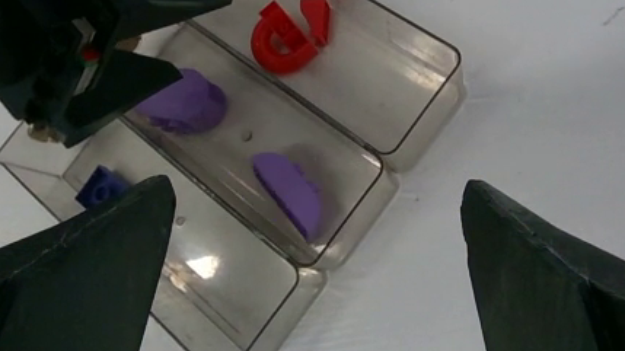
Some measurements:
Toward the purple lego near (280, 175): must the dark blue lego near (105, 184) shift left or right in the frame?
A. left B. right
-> B
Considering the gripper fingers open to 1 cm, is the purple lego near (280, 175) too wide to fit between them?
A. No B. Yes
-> B
